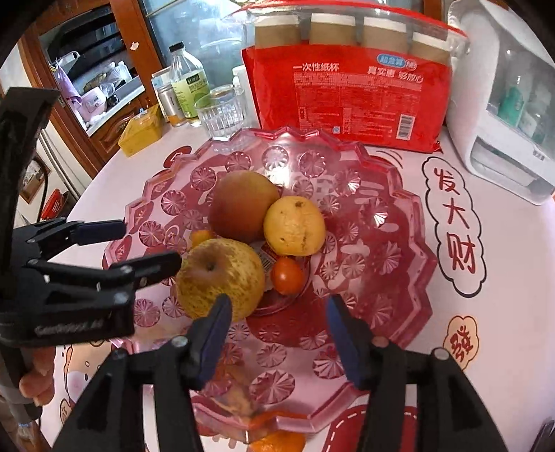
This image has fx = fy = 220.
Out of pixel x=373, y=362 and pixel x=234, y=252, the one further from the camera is pixel x=234, y=252.
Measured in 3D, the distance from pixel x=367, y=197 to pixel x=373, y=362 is 5.9 inches.
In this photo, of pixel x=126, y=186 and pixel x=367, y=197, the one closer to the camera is pixel x=367, y=197.
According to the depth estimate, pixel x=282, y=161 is 9.2 inches from the camera.
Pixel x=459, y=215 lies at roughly 8.1 inches from the camera.
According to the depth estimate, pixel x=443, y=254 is 7.2 inches from the camera.
